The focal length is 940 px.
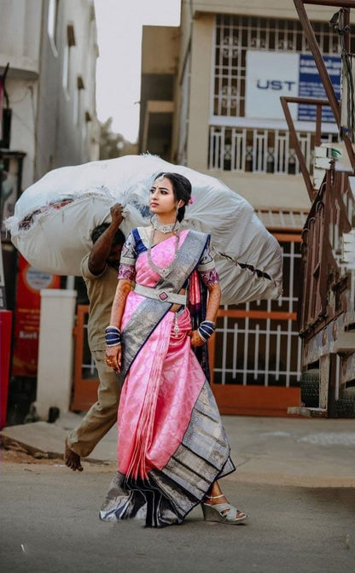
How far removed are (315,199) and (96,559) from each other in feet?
9.68

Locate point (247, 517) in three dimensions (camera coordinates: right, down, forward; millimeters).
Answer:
(344, 1124, 4582)

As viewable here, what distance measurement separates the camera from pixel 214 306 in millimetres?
4582

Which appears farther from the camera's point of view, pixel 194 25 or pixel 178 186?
pixel 194 25

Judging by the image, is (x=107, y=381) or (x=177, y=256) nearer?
(x=177, y=256)

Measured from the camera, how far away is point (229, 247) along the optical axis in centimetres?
573

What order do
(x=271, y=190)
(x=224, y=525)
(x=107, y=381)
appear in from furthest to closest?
(x=271, y=190) > (x=107, y=381) > (x=224, y=525)

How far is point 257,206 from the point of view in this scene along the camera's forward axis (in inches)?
476

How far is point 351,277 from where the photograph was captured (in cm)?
437

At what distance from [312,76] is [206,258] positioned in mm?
8496

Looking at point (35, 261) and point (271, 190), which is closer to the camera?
point (35, 261)

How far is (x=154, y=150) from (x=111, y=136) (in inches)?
554

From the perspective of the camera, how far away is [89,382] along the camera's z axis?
10.7m

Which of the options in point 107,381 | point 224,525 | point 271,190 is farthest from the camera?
point 271,190

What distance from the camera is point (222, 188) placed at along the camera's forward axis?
5.74 meters

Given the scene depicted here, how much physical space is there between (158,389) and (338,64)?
9154 millimetres

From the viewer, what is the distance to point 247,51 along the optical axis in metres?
12.5

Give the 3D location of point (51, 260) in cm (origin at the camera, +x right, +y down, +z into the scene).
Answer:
(-77, -16, 575)

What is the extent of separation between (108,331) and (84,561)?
53.7 inches

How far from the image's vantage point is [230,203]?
567cm

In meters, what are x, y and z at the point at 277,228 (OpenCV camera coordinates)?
(1.22, -0.70, 11.41)

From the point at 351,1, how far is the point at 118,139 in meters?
32.1

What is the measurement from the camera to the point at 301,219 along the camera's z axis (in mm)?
11719
